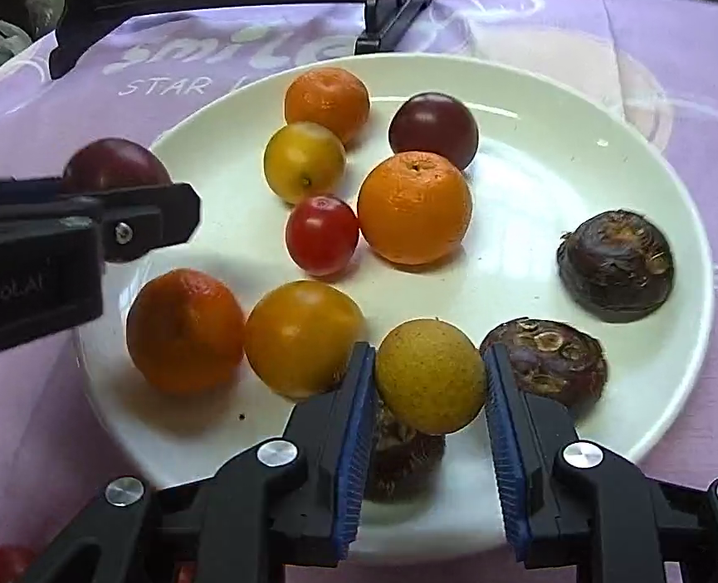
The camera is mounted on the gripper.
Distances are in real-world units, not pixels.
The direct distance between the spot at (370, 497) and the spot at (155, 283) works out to 0.099 metres.
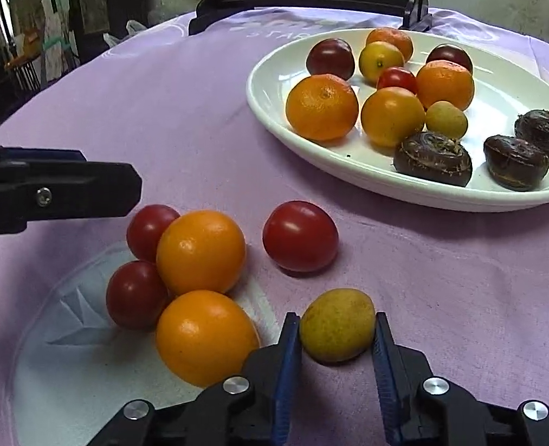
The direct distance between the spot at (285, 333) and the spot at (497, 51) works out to 0.406 metres.
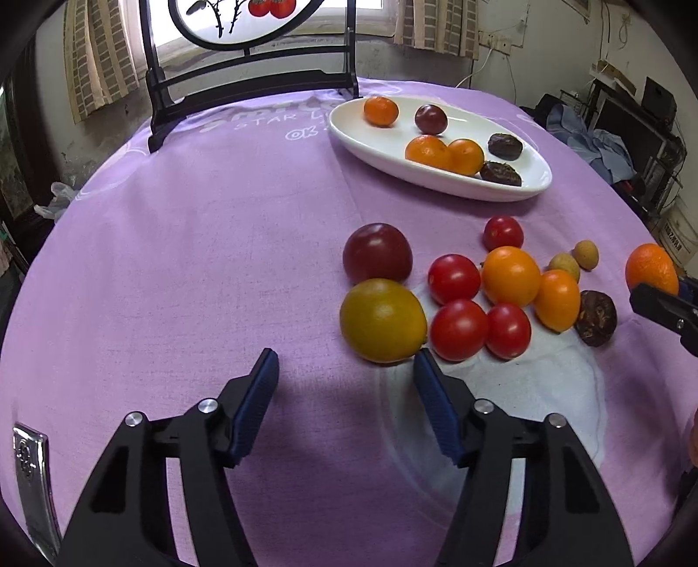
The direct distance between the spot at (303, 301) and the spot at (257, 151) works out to 0.202 metres.
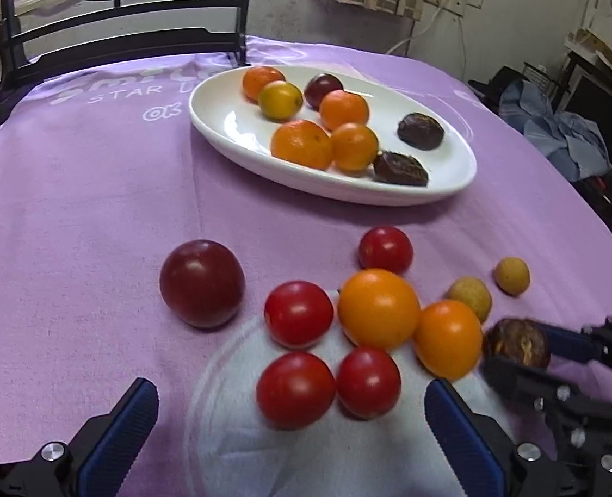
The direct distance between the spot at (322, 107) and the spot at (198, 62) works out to 0.245 metres.
